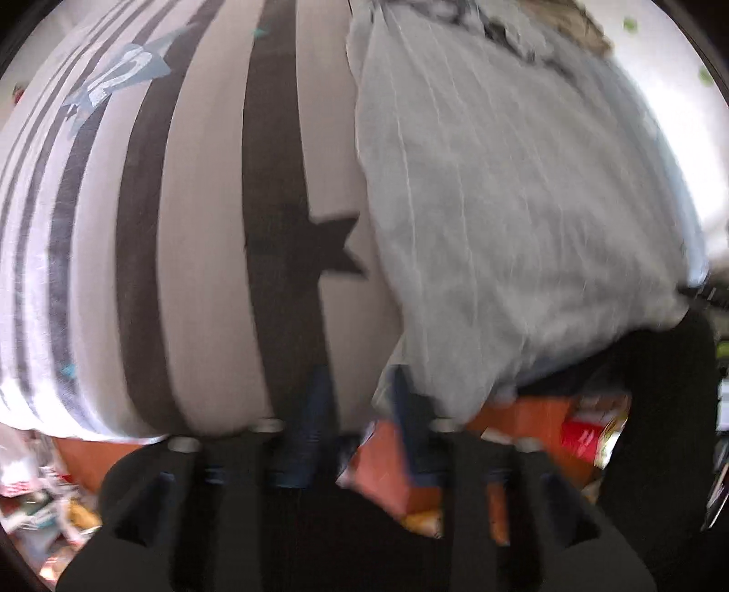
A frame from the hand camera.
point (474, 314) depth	0.136m
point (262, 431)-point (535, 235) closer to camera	point (262, 431)
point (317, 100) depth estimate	0.177m
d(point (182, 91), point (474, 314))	0.292m
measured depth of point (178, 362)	0.144m
